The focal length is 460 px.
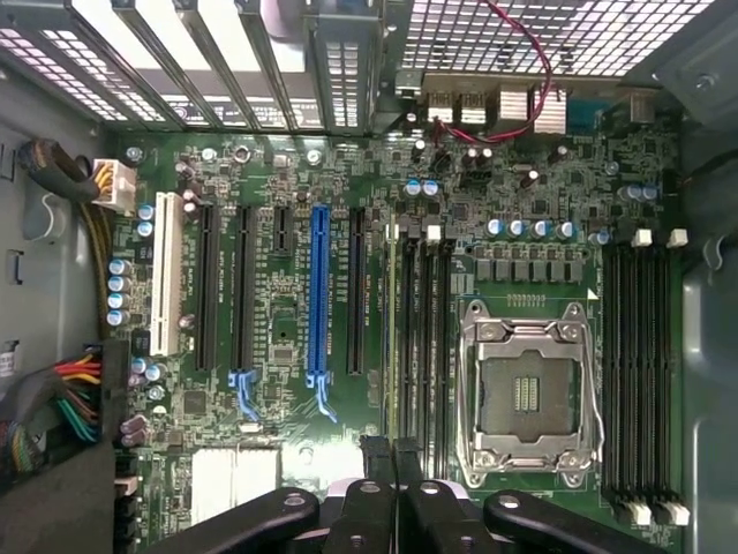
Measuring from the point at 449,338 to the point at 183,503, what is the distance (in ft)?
0.564

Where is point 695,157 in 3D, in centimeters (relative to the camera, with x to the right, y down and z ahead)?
(18.0, -6.9, 24.7)

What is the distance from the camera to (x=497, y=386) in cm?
25.2

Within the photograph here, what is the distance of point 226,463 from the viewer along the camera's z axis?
0.789 ft

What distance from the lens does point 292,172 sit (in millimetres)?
256

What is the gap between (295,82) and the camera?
197mm

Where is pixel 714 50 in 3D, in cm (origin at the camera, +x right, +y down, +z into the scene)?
(14.2, -9.5, 18.4)

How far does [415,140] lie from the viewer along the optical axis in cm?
25.9

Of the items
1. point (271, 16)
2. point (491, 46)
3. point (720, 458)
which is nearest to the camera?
point (271, 16)

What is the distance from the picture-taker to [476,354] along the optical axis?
249 mm

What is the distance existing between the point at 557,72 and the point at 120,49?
0.643 ft

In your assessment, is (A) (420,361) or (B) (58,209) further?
(A) (420,361)

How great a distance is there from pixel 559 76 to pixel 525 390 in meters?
0.166

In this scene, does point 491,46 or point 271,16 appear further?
point 491,46

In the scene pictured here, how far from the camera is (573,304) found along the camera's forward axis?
256mm

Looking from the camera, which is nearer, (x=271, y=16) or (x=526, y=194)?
(x=271, y=16)

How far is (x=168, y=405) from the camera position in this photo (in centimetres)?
24.9

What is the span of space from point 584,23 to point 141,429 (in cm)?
28.8

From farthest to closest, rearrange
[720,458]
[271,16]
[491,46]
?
1. [720,458]
2. [491,46]
3. [271,16]

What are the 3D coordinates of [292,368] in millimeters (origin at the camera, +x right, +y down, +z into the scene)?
(-42, 48, 252)

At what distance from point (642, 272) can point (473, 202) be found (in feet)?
0.340

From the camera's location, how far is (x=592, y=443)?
251 millimetres

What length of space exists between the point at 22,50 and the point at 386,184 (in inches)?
6.69
